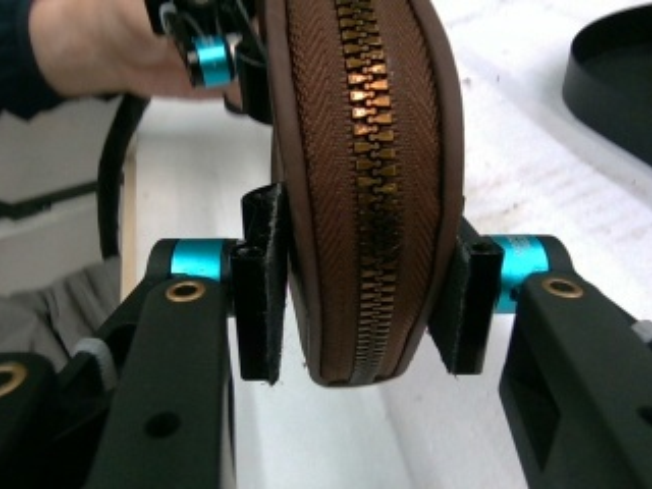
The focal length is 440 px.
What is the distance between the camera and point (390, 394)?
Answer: 175 millimetres.
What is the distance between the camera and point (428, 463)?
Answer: 154 millimetres.
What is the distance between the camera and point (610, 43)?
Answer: 324 millimetres.
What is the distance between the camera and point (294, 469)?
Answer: 160 millimetres.
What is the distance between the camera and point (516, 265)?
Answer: 89 millimetres.
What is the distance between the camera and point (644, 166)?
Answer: 244 millimetres.
